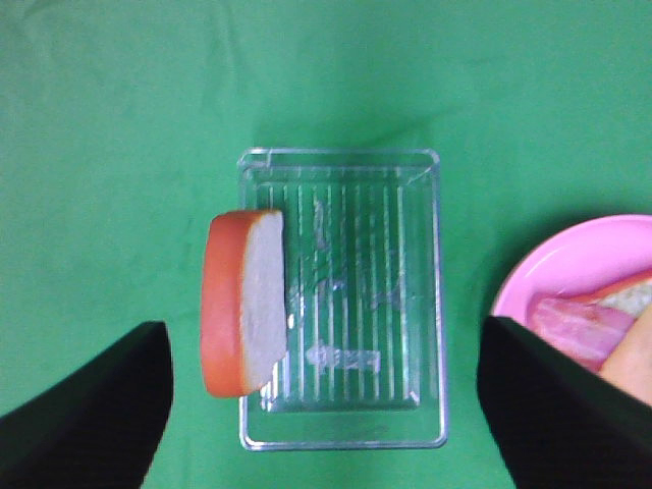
**Tell me the distance from the viewpoint to point (295, 154). Report lengths in cm. Round it. Spell it out.**
thirty-seven centimetres

**Where along the depth axis is point (380, 209), counting from the camera? Report lengths in cm. Round it. Spell it out.**
thirty-eight centimetres

**Compute the depth of point (562, 164) in camera coordinates. Report lengths in cm. Round it. Spell it out.**
thirty-eight centimetres

**how far between point (295, 154) and point (380, 209)
Report lengths in cm. Round it. Spell it out.**
eight centimetres

**How much is the distance from point (439, 321) to point (162, 198)? Report lengths in cm. Round it. Spell it out.**
twenty-two centimetres

**What is the distance between the camera and point (162, 198)? Report lengths in cm. Round it. Spell it out.**
thirty-seven centimetres

**Work out how far point (562, 164) is from point (645, 212). Report lengths in cm. Round it. Spell it out.**
seven centimetres

